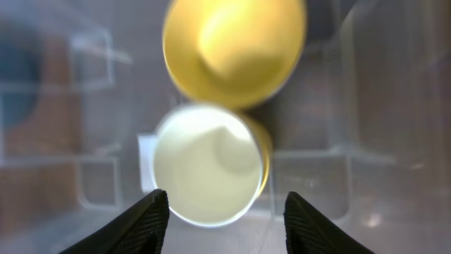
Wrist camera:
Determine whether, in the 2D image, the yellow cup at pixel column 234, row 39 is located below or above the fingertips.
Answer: Above
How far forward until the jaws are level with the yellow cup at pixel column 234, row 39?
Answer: 0.175 metres
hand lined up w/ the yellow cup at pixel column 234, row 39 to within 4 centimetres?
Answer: No
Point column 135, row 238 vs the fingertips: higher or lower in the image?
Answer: Lower
